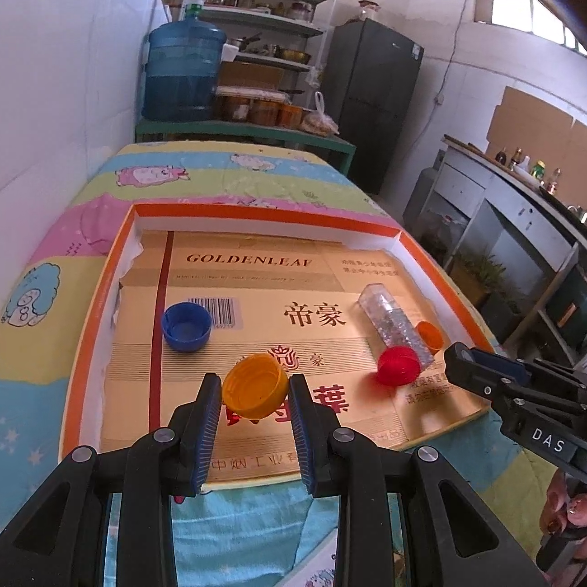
Prompt: If a background remover erased everything farther away than the nearer of the orange-rimmed box lid @ (262, 211) and the red cap @ (398, 365), would the orange-rimmed box lid @ (262, 211) be erased?
Response: Yes.

Prompt: With left and right reversed by mistake, which of the red cap @ (398, 365) or the yellow-orange bottle cap @ (255, 391) would be picked as 'the one on the right'?
Response: The yellow-orange bottle cap.

Prompt: Seen from the camera, does reaching the orange-rimmed box lid @ (262, 211) from its right put the hand between the red cap @ (398, 365) and the orange-rimmed box lid @ (262, 211)?
Response: Yes.

Prompt: In a coordinate system for this image where y increases upward, would the red cap @ (398, 365) get a higher y value than the orange-rimmed box lid @ (262, 211)?
Response: No.

Prompt: For the blue cap @ (186, 326) to come late in a sideways sweep across the picture, which side should the sweep start on, right or left?
Response: Right.

